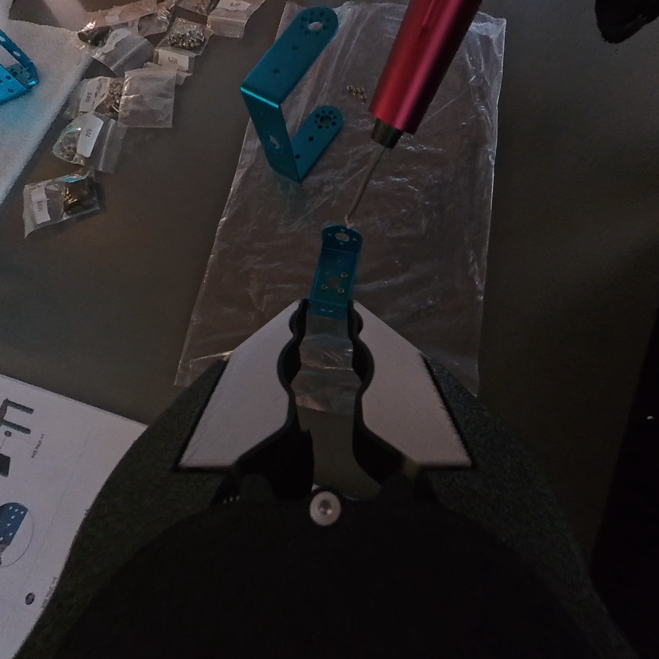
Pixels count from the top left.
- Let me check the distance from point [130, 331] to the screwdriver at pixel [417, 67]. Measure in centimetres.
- 20.1 centimetres.
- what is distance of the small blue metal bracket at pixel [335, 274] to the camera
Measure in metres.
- 0.161 metres.
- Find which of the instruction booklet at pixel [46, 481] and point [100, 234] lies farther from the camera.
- Point [100, 234].
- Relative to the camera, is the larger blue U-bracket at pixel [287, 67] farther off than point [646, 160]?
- No.
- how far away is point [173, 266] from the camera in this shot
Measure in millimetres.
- 188 millimetres.
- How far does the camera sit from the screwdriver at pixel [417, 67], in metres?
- 0.083 metres.
